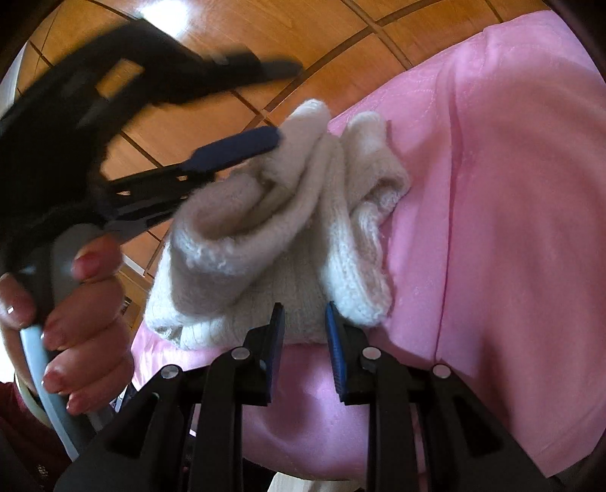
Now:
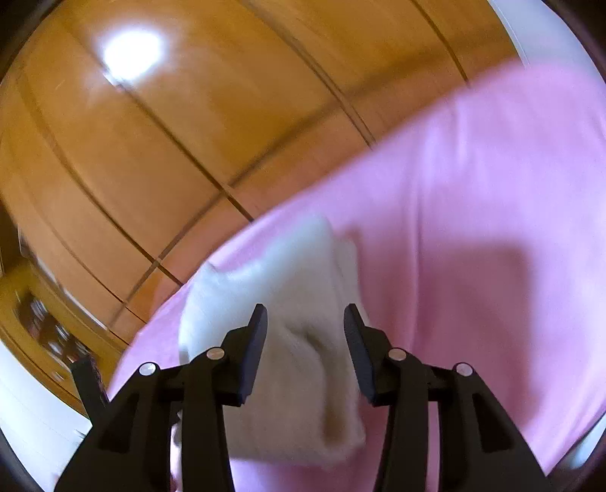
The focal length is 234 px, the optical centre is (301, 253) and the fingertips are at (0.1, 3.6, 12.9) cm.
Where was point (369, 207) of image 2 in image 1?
[402, 103]
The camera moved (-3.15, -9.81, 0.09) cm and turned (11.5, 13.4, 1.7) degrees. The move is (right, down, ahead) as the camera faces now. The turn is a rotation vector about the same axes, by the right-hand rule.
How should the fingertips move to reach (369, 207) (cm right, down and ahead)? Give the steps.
Match in image 1: (402, 103)
Lens distortion: too large to triangulate
Estimated depth ≈ 33.0 cm
Right of the camera ≈ 10.0 cm
Down from the camera ≈ -6.8 cm
From the fingertips = (right, down, depth) - fingertips = (10.0, -6.8, 33.0) - (0.1, 3.6, 12.9) = (9.9, -10.4, 20.1) cm
Would closing now pinch that exact spot? no
